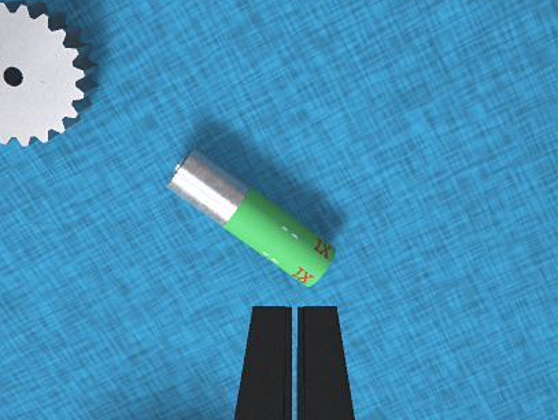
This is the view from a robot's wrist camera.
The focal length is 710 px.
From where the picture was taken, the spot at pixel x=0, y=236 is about 283 mm away.
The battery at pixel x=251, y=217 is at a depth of 256 mm.
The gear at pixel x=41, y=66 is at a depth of 243 mm.
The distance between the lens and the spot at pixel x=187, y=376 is 299 mm.
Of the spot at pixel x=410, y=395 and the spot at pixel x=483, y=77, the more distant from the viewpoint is the spot at pixel x=410, y=395.
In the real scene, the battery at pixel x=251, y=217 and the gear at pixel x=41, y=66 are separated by 88 mm, point to point.
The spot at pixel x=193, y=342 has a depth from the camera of 294 mm.
